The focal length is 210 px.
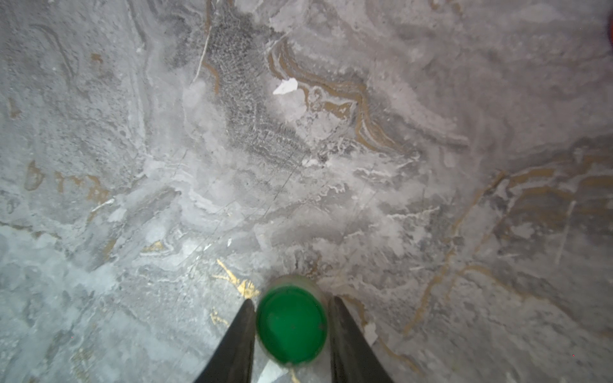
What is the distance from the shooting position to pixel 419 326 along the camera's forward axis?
0.10 meters

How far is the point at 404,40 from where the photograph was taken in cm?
10.4

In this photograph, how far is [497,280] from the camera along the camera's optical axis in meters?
0.09

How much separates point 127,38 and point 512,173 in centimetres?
21.2

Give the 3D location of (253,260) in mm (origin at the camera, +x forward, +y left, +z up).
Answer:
(108, 21, -34)

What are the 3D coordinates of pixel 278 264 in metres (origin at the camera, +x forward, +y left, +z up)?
(0.106, 0.008, -0.035)

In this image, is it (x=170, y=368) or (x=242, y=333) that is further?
(x=170, y=368)

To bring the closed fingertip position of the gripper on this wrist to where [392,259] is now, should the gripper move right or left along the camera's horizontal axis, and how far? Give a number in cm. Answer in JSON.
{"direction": "right", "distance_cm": 4.5}

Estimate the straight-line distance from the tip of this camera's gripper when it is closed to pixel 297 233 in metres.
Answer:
0.03

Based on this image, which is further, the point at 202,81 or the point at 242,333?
the point at 202,81

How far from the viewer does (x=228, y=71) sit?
11.6cm

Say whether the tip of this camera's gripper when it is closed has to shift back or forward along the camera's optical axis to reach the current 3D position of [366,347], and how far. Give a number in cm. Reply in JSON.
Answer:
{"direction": "back", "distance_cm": 2.9}

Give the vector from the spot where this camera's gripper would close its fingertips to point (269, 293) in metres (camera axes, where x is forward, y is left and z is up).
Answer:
(-0.006, 0.011, 0.010)

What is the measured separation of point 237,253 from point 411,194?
0.09 m

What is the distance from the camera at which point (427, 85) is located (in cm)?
10.2

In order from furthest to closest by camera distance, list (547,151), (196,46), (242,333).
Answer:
(196,46)
(547,151)
(242,333)

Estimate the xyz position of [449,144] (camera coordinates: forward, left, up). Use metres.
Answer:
(0.099, -0.072, 0.019)

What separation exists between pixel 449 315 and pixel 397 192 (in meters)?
0.06

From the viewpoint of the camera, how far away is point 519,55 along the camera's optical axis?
9.7 centimetres

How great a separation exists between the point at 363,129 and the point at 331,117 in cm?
1.7

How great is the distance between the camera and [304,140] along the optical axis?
0.11 metres

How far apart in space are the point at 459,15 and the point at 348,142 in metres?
0.08

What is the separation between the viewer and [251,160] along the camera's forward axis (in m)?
0.11

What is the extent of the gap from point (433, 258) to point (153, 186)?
0.14 m

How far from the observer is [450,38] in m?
0.10

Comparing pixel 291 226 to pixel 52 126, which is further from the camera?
pixel 52 126

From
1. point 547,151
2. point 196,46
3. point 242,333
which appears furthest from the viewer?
point 196,46
